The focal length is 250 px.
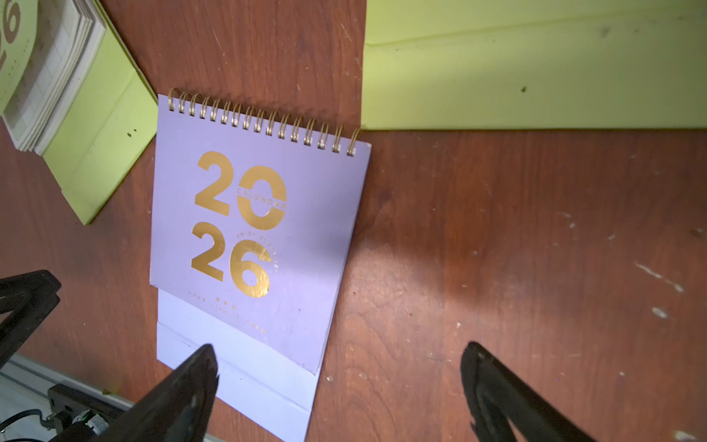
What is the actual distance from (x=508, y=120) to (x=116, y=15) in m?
0.274

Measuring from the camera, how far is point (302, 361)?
0.163 metres

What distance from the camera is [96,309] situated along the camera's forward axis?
0.245 m

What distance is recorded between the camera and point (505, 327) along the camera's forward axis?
13.0 centimetres

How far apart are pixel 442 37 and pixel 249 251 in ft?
0.514

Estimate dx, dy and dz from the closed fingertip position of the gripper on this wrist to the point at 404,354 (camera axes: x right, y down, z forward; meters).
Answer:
(0.037, 0.026, 0.054)

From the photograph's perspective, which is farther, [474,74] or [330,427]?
[330,427]

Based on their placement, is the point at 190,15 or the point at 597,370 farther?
the point at 190,15

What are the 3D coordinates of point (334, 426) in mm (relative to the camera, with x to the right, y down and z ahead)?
(-6, 136, 173)

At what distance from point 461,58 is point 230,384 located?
9.98 inches

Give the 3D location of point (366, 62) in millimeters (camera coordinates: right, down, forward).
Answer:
(13, -77, 131)

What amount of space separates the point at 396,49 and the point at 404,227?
3.40 inches

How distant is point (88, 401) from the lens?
0.892 ft

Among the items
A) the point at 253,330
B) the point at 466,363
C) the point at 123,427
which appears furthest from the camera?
the point at 253,330

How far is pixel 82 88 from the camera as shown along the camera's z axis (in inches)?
7.81

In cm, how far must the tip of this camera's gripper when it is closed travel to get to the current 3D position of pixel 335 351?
7.5

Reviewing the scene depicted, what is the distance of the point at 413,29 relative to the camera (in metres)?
0.123

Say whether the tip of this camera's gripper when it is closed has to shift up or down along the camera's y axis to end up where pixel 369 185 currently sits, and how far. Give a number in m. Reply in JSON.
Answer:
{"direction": "up", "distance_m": 0.068}

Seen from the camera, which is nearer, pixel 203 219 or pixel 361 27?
pixel 361 27

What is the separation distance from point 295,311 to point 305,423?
86mm

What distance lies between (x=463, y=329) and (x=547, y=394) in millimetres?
49

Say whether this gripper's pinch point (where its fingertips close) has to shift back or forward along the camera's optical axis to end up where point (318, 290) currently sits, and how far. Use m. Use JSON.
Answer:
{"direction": "forward", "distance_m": 0.055}

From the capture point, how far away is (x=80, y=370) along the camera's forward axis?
0.272 meters

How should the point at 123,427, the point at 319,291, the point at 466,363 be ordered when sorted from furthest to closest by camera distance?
the point at 319,291 → the point at 466,363 → the point at 123,427

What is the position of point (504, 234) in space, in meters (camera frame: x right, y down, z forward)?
(0.081, 0.008, 0.123)

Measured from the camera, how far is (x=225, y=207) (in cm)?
16.6

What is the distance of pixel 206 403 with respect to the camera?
87 millimetres
